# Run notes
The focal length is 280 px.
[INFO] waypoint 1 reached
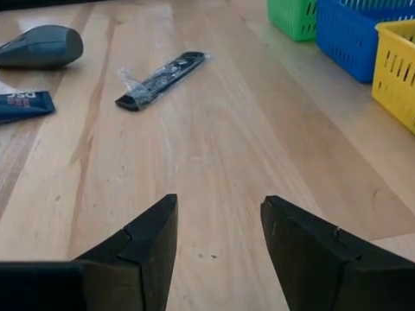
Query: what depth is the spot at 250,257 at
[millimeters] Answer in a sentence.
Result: Relative to the camera, the spot at 250,257 sits at a depth of 142 millimeters.
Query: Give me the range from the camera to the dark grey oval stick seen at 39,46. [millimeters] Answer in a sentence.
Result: The distance between the lens and the dark grey oval stick seen at 39,46 is 280 millimeters.
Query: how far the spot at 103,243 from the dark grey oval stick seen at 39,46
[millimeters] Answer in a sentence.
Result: The estimated distance from the dark grey oval stick seen at 39,46 to the spot at 103,243 is 293 millimeters.
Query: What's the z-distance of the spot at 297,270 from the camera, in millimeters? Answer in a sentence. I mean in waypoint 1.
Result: Looking through the camera, the spot at 297,270 is about 80 millimeters away.
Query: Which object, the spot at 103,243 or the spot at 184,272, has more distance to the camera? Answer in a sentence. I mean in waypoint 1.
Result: Comparing the spot at 184,272 and the spot at 103,243, the more distant object is the spot at 184,272.
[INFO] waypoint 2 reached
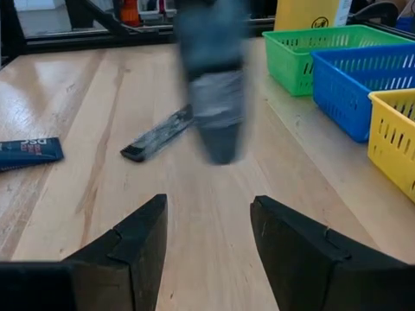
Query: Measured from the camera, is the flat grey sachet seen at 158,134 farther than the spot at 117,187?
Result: Yep
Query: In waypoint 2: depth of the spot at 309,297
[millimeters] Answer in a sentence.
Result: The camera sees the spot at 309,297 at a depth of 70 millimeters.
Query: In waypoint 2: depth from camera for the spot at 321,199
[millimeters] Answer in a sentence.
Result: The camera is separated from the spot at 321,199 by 220 millimeters.
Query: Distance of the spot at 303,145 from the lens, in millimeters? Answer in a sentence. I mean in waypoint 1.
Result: From where the picture was taken, the spot at 303,145 is about 205 millimeters away.
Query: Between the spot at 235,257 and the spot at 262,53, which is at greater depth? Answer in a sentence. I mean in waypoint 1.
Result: Of the two, the spot at 235,257 and the spot at 262,53, the farther is the spot at 262,53.
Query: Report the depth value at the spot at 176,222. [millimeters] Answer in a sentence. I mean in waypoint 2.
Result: The camera is separated from the spot at 176,222 by 197 millimeters.
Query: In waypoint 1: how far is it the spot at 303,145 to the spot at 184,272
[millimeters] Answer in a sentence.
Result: The Euclidean distance from the spot at 303,145 to the spot at 184,272 measures 124 millimeters.
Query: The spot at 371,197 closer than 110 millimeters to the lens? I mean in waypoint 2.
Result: Nope
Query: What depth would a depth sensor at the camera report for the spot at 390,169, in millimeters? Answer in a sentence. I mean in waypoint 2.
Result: The range from the camera to the spot at 390,169 is 231 millimeters.
